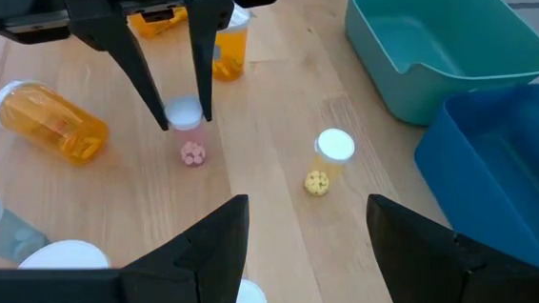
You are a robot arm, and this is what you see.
For a grab at the centre of this view, which way would the grab be too far relative to the white cap located at (x=69, y=254), right or left? Answer in JSON.
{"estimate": "right"}

If the pinkish bottle located at (x=184, y=109) and the medicine bottle located at (x=4, y=235) were packed into a tray keeping their left-to-right order from the photo, which end would the medicine bottle located at (x=4, y=235) go in, left or right? Answer in JSON.
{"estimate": "left"}

If the arm slides the pinkish bottle located at (x=184, y=109) to the right in the image, does that move it toward or away from the white cap located at (x=69, y=254)? Answer in JSON.
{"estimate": "away from"}

Looking through the wrist camera, on which side of the gripper would you not find the yellow-pill bottle located at (x=31, y=111): right or left? Answer in JSON.
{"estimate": "right"}

Scanning the gripper left-to-right across the camera view, does it line up with the yellow-pill bottle located at (x=31, y=111) before or after crossing where it is now? Answer in JSON.
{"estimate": "before"}

With col = 1 - int(2 * x / width), which index would the medicine bottle located at (x=4, y=235) get, column 1 or column 0? Answer in JSON.
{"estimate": "column 1"}

